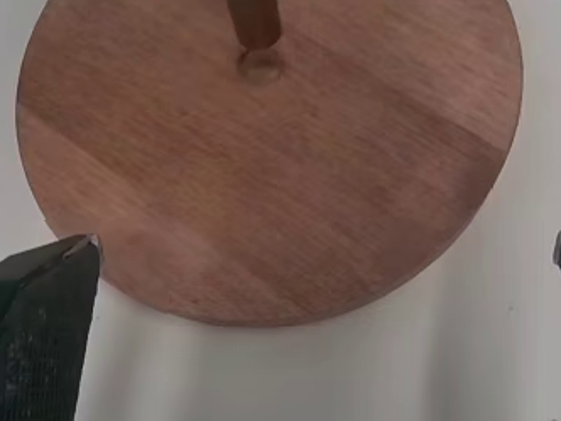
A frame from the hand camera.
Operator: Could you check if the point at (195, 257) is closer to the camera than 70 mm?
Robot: No.
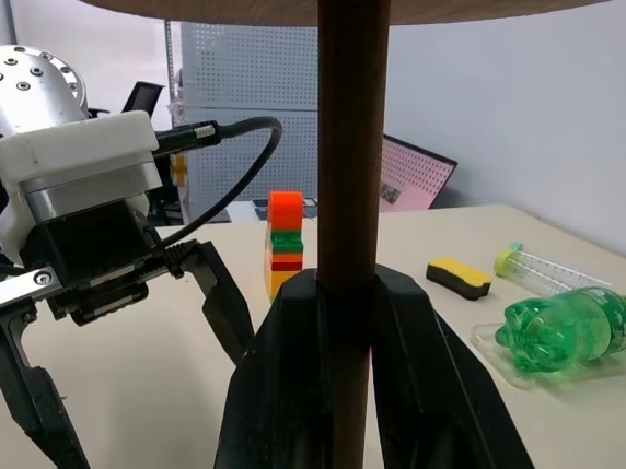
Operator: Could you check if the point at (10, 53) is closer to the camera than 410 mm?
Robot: Yes.
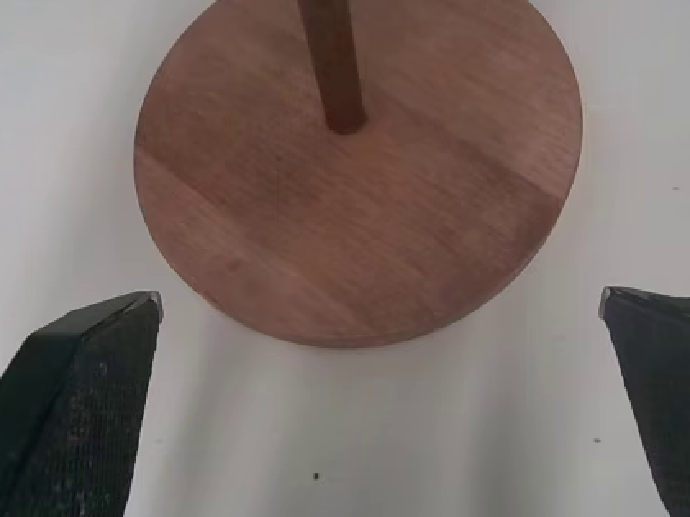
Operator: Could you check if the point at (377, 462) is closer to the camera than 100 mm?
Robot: No.
